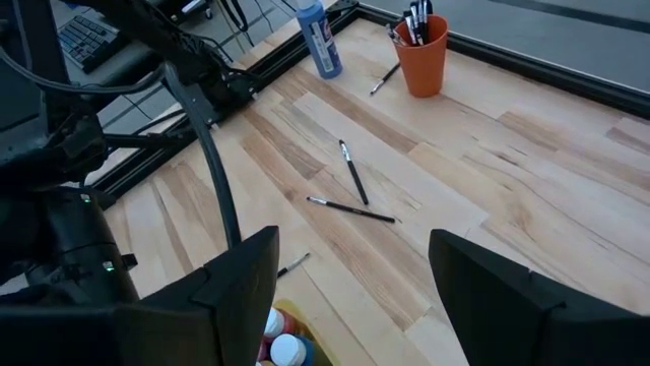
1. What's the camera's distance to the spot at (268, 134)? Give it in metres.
0.629 m
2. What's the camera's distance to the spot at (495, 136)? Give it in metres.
0.468 m
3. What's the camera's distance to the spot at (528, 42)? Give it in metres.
1.741 m
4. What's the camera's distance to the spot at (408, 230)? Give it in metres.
0.430 m
